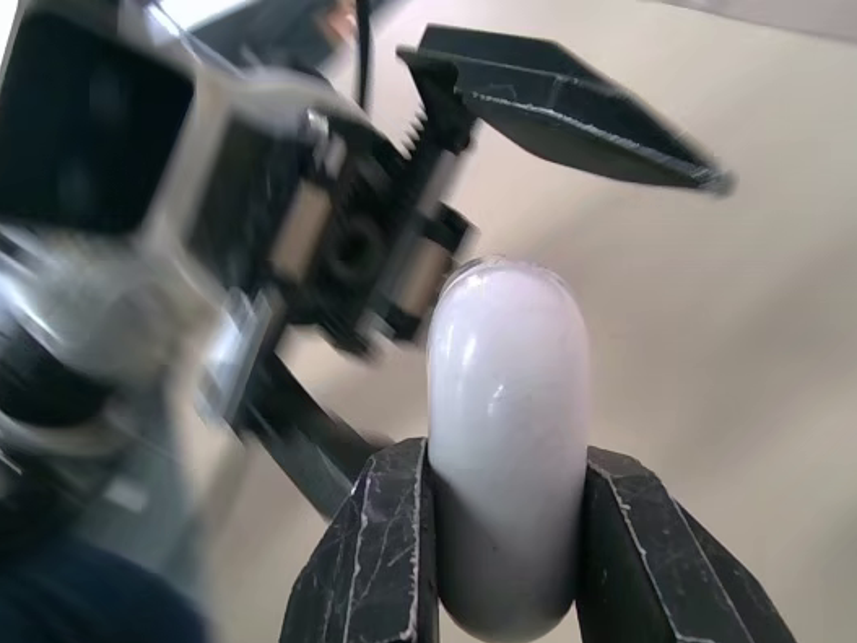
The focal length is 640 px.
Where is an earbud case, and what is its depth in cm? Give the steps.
Location: (508, 441)
Endpoints: (428, 451), (586, 451)
Size in pixels = 586 - 428 = 158 px
Physical size ≈ 2.0 cm
Distance from the camera = focal length × physical size / size in pixels = 640 × 2.0 / 158 = 8.1 cm
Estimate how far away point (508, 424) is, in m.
0.075
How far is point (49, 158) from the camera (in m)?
0.112
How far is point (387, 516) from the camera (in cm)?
7.0
